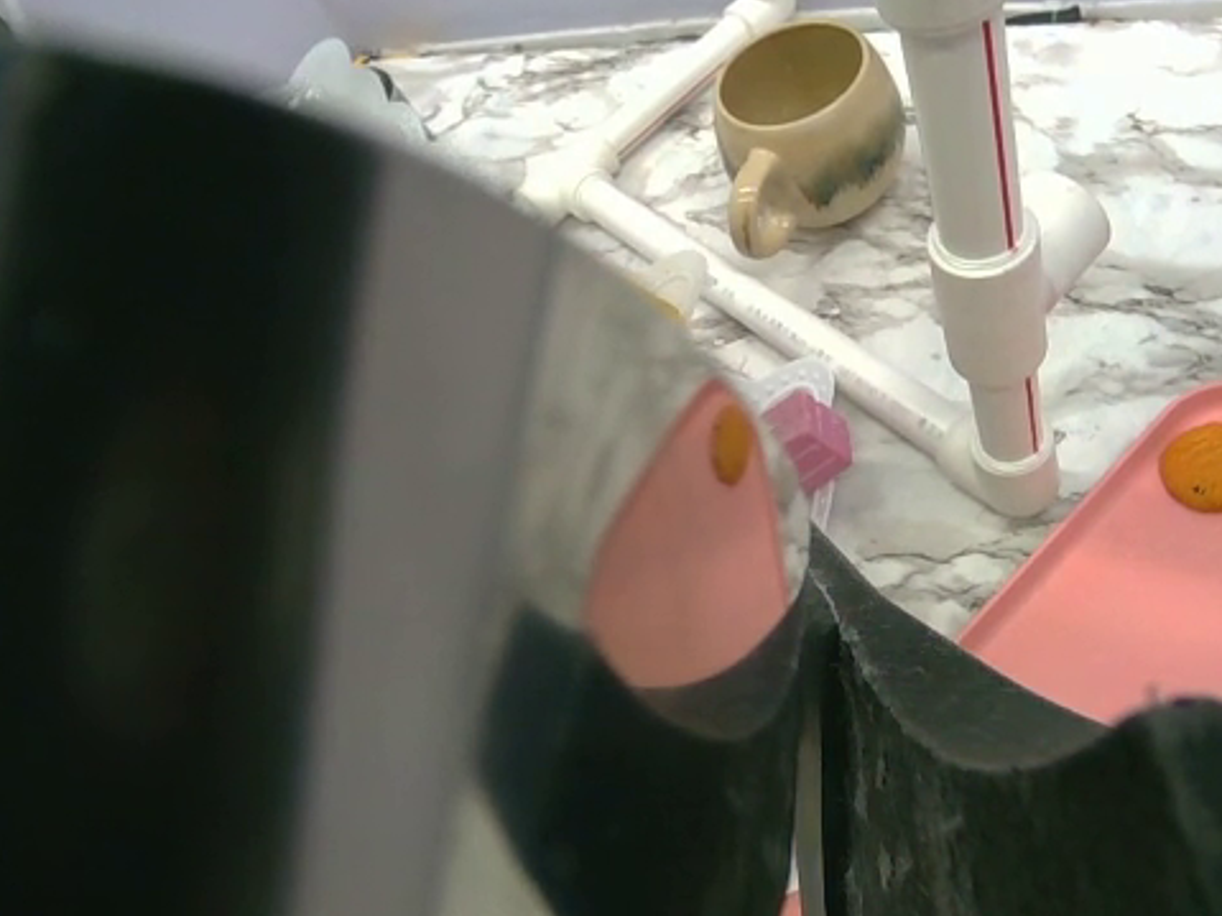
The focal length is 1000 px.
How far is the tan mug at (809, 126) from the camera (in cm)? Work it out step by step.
Real span ≈ 11.3 cm
Opposite edges: (794, 23), (825, 225)
Span in pixels = sqrt((825 - 794)^2 + (225 - 23)^2) = 204 px
Depth = focal length * real span / span in pixels = 1000 * 11.3 / 204 = 55.4 cm
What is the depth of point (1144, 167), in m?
0.52
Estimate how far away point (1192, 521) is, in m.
0.41
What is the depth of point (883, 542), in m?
0.46
